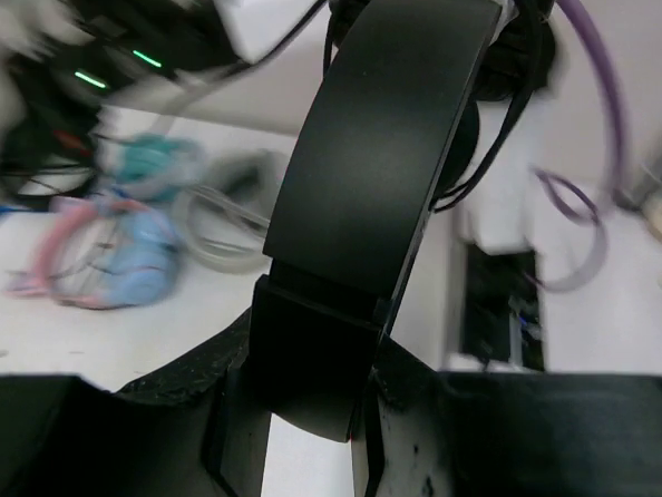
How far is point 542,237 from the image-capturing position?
0.70 m

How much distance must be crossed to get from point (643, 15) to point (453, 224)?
0.36 m

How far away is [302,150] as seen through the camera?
0.08 meters

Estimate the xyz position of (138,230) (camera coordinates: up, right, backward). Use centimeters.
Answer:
(2.4, -25.4, -57.7)

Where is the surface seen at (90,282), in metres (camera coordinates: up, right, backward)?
(-0.048, -0.336, -0.607)

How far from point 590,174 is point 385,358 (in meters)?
0.84

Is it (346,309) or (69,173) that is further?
(69,173)

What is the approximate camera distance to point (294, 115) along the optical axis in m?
0.83

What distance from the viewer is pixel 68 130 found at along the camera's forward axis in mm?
415

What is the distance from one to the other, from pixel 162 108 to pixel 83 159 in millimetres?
208

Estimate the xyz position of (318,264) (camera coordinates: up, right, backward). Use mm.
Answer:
(-3, -2, -78)

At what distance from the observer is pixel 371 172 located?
0.08 m

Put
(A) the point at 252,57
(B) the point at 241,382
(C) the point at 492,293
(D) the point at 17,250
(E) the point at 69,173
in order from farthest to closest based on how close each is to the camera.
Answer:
(E) the point at 69,173
(D) the point at 17,250
(C) the point at 492,293
(A) the point at 252,57
(B) the point at 241,382

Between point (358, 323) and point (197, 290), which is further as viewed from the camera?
point (197, 290)

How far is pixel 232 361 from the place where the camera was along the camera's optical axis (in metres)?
0.09

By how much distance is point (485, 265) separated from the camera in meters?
0.54

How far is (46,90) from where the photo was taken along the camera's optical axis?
392 mm

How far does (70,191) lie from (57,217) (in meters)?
0.07

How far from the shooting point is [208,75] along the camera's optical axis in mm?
376

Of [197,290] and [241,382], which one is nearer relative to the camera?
[241,382]

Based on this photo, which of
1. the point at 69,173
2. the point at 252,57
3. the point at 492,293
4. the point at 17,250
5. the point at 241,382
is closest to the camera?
the point at 241,382

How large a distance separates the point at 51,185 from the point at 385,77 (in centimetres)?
80.3

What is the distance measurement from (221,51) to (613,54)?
55.7 centimetres
